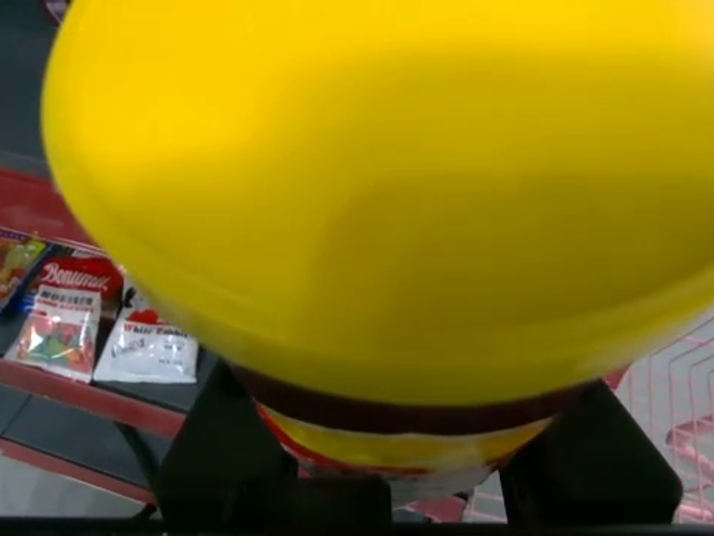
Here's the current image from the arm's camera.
Input: How much distance separates the camera from pixel (12, 262)? Report lengths in cm.
Output: 70 cm
Input: Quick one: depth of pixel (94, 492)? Report lengths in cm.
Output: 97 cm
Input: What's the camera's distance to pixel (40, 414)? Report lengths in cm.
Output: 99 cm
Input: Find the depth of pixel (2, 270). Report lengths in cm.
Output: 69 cm
Input: Seen from the camera, which is farther off, pixel (33, 191) or pixel (36, 325)?
Output: pixel (36, 325)
